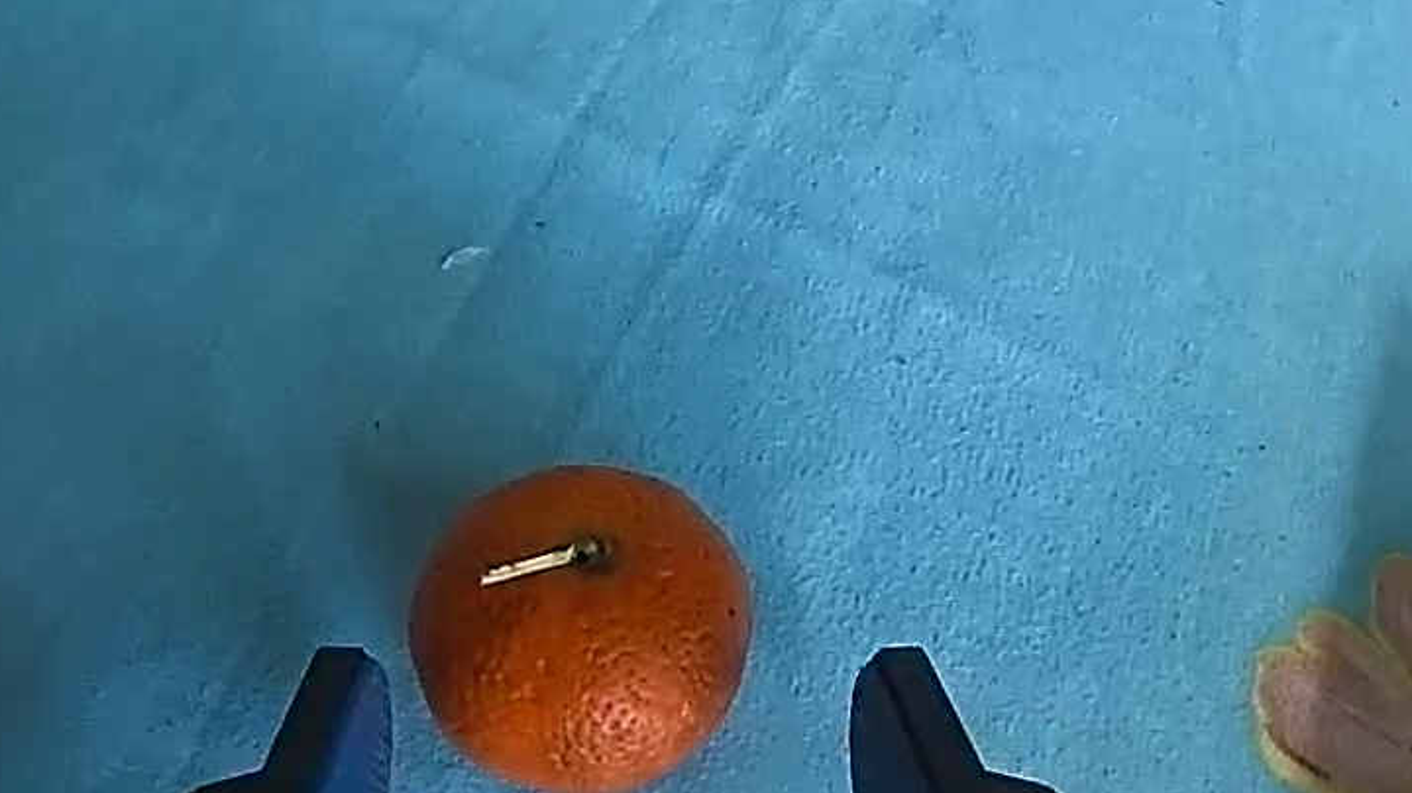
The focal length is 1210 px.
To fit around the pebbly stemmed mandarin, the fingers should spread 3.5 cm.
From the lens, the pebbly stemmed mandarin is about 11.3 cm away.
